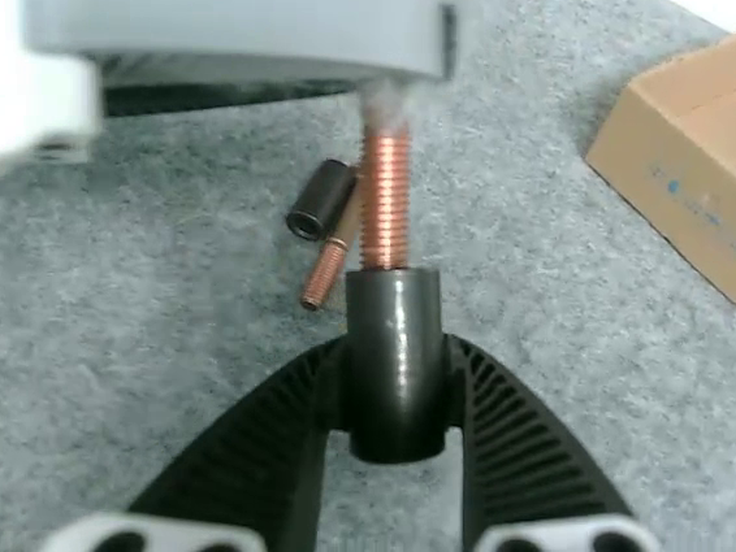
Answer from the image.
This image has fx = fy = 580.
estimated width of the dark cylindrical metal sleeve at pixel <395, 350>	0.8 inches.
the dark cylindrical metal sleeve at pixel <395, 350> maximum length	1.4 inches.
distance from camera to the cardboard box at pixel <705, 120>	13.3 inches.
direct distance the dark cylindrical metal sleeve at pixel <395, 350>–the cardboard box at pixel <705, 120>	11.7 inches.
